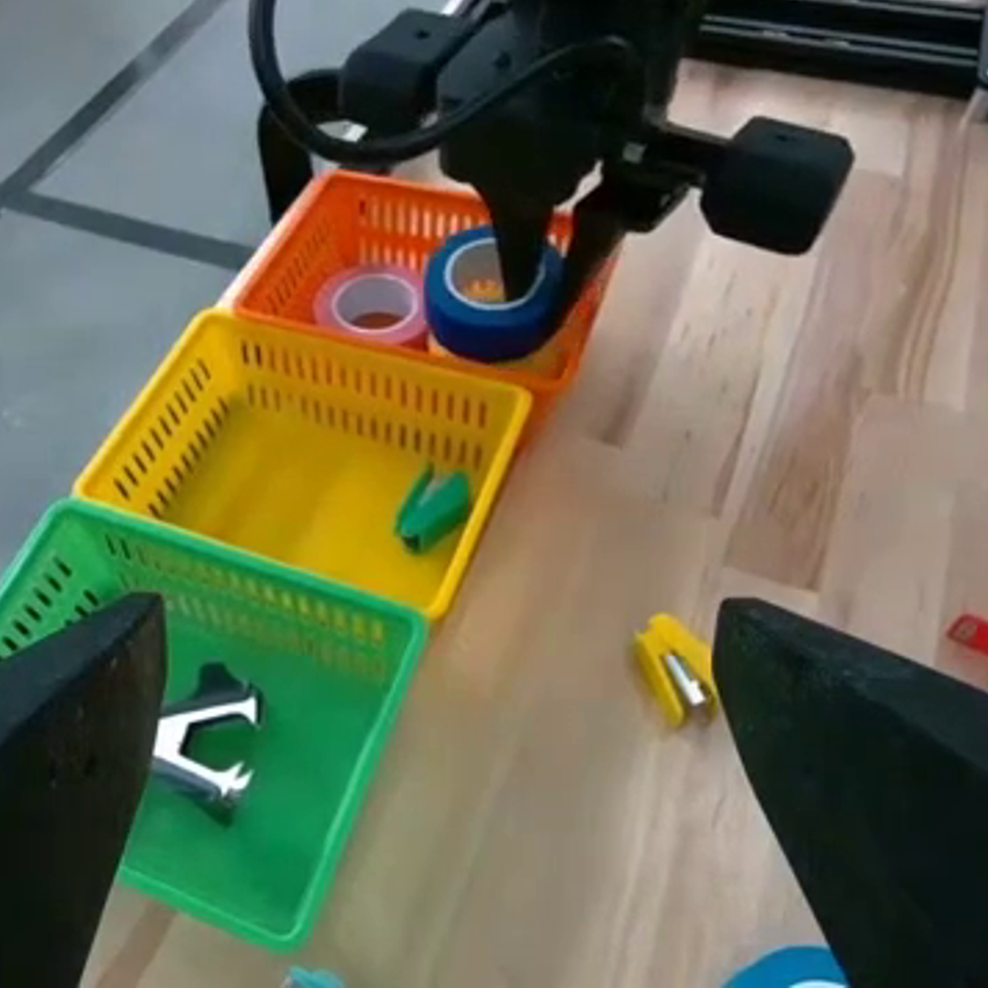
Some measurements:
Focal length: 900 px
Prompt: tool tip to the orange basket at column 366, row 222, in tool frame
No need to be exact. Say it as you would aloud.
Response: ten millimetres left, thirty-one millimetres up, three hundred eighty-four millimetres forward

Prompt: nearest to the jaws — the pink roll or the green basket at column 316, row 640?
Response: the green basket

